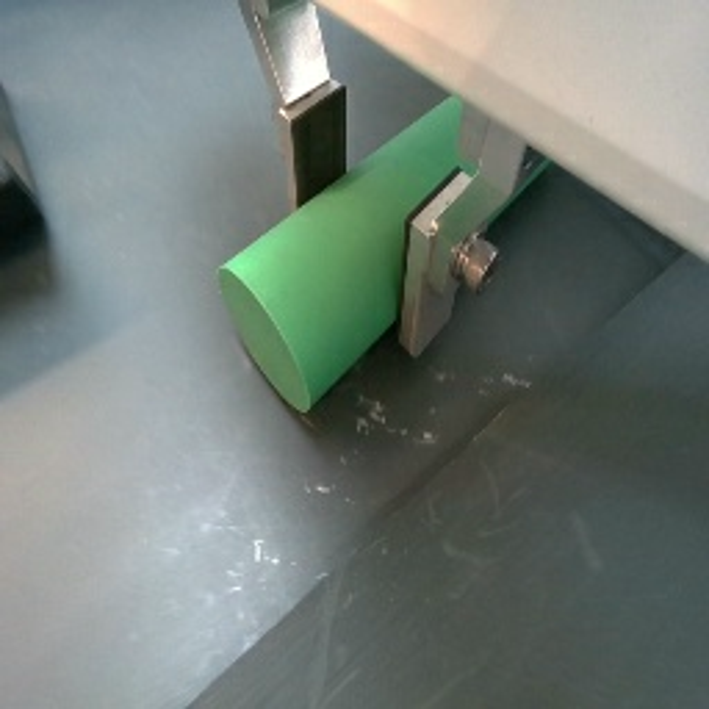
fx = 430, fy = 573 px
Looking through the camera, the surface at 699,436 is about 9.2 cm away.
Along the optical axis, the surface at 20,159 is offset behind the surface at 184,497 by 4.9 cm.
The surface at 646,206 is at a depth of 6.3 cm.
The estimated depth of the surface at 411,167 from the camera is 14.1 cm.
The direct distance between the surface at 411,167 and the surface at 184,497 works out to 10.4 cm.
